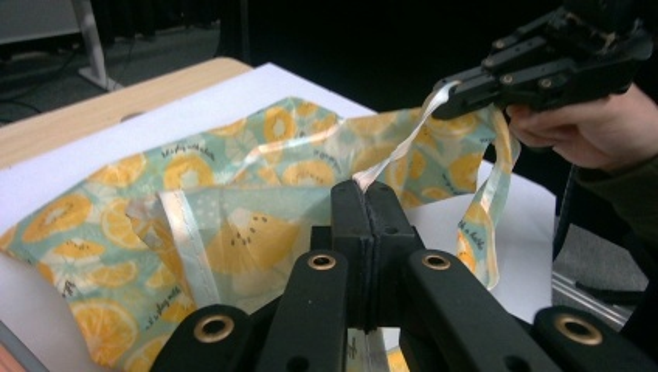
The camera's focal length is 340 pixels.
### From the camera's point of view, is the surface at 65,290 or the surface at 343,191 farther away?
The surface at 65,290

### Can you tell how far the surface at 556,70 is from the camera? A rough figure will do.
21 centimeters

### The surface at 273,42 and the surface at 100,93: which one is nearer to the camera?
The surface at 273,42

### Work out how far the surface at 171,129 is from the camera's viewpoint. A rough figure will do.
40 centimeters

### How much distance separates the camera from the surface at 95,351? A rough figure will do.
20 centimeters

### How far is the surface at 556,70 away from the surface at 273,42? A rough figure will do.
121 centimeters

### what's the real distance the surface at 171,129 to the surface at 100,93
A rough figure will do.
145 centimeters

